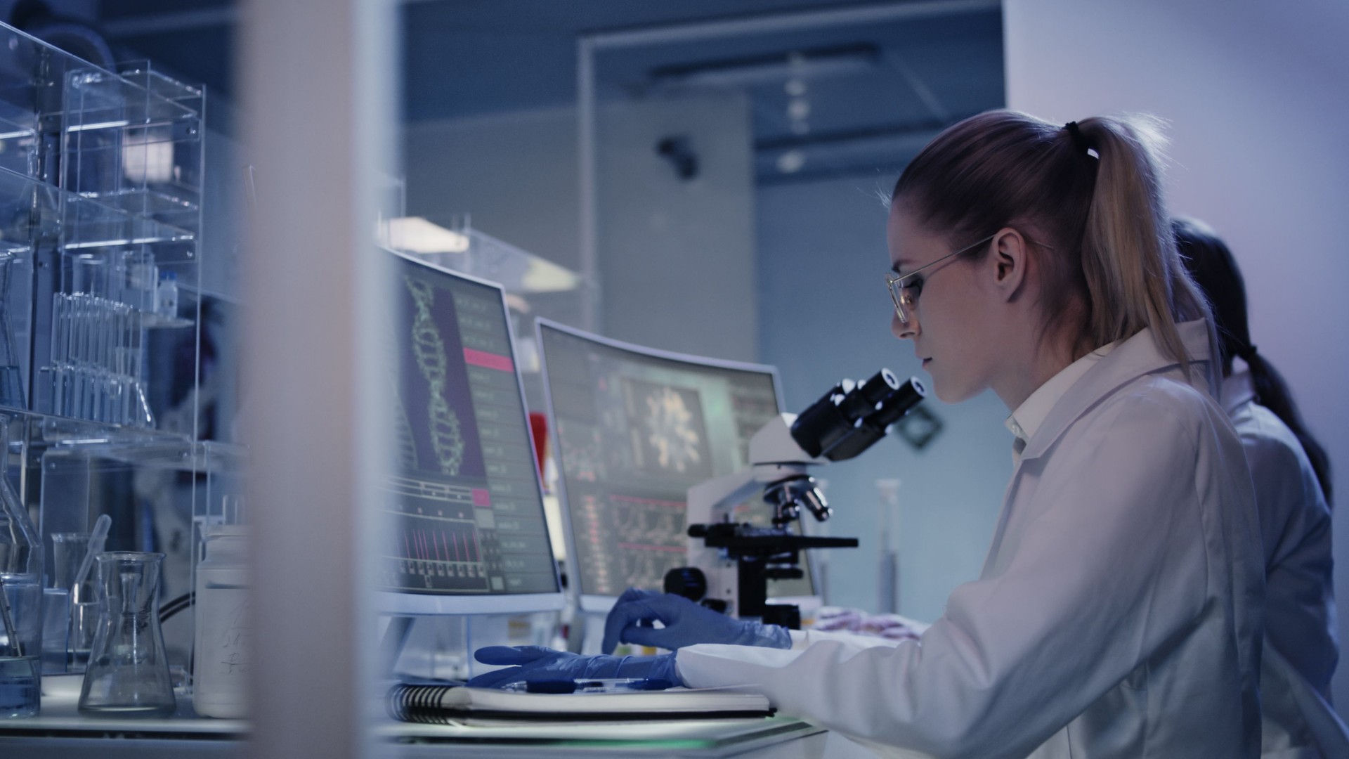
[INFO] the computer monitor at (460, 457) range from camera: 1.6 m
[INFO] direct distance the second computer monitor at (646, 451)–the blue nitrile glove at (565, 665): 0.6 m
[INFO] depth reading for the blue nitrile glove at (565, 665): 1.4 m
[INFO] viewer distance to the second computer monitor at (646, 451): 2.0 m
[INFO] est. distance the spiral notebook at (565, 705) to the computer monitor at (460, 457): 0.4 m
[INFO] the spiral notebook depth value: 1.2 m
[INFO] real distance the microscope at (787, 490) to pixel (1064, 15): 1.0 m
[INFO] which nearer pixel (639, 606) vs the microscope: Pixel (639, 606)
